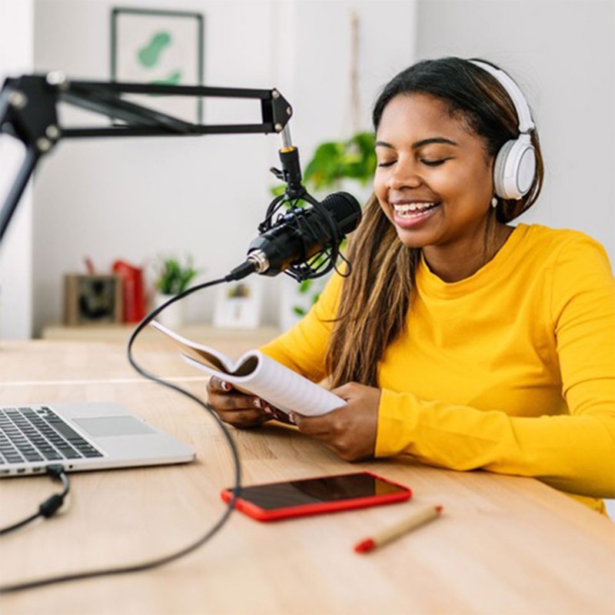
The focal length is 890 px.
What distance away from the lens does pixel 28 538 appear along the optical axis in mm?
829

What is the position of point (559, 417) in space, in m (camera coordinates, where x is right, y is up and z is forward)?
(0.32, -0.14, 1.14)

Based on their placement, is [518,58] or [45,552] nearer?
[45,552]

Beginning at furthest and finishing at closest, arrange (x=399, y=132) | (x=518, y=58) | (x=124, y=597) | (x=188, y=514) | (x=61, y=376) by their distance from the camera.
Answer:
(x=518, y=58)
(x=61, y=376)
(x=399, y=132)
(x=188, y=514)
(x=124, y=597)

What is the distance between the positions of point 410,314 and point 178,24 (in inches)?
104

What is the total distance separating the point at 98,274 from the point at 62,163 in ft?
1.65

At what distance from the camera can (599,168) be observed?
323 centimetres

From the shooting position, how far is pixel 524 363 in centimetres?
137

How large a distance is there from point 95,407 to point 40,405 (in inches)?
3.4

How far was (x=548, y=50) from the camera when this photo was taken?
10.9ft

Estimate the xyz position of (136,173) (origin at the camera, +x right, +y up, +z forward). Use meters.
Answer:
(-0.72, 0.57, 3.76)

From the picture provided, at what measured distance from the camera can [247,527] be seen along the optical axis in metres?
0.87

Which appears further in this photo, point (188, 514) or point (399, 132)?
point (399, 132)

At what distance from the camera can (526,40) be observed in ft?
11.0

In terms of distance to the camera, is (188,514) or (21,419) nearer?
(188,514)

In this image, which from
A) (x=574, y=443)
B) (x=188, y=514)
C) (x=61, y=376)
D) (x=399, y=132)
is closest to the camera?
(x=188, y=514)

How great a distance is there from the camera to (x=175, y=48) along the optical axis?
3750 millimetres

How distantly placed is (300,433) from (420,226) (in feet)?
1.25

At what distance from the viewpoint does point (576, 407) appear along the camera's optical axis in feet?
3.94

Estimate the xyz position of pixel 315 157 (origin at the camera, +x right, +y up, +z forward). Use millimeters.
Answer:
(31, 571, 3391)

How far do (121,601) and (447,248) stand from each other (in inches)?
37.0

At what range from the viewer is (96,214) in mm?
3736

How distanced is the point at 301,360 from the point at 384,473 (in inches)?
22.2
